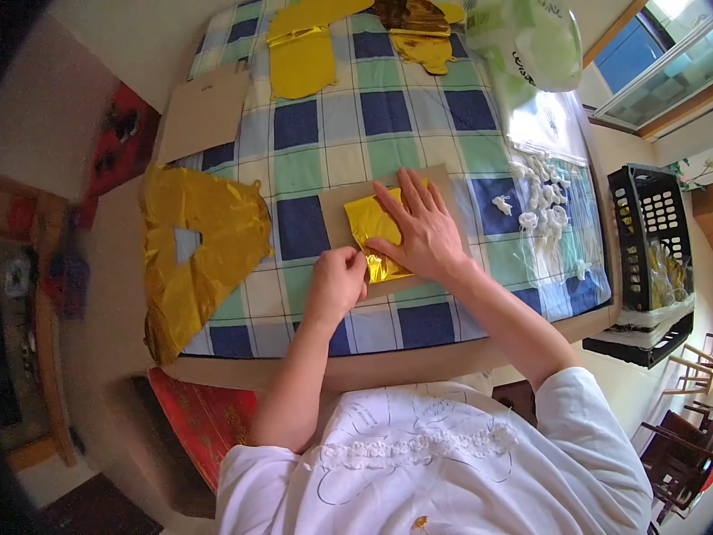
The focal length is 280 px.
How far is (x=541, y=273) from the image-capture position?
0.358m

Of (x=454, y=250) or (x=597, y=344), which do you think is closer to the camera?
(x=454, y=250)

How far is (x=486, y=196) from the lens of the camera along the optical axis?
0.374 meters

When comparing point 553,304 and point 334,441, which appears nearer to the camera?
point 334,441

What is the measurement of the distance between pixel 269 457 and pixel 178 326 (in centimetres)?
27.3

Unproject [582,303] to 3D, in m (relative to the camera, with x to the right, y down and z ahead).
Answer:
(0.387, 0.064, 0.351)

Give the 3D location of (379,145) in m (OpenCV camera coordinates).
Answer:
(0.032, -0.183, 0.384)

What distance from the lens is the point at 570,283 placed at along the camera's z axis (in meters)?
0.358

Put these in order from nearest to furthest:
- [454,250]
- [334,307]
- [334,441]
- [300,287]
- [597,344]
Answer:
[334,441] < [334,307] < [454,250] < [300,287] < [597,344]

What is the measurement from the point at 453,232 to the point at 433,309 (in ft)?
0.363

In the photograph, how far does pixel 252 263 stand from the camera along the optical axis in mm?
385

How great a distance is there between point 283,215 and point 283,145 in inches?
4.58

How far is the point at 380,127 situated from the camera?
1.272 ft

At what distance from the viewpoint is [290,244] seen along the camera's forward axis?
15.07 inches

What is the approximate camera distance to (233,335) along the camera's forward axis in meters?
0.381

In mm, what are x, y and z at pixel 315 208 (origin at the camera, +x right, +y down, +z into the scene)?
(-60, -84, 385)

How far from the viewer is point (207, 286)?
39.0 cm

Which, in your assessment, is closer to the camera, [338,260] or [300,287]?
[338,260]

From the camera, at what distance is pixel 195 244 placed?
1.301 feet

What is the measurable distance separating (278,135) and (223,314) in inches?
11.60

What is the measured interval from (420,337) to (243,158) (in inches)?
15.31

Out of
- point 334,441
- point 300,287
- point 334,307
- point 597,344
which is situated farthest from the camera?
point 597,344

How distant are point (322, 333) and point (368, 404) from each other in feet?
0.386
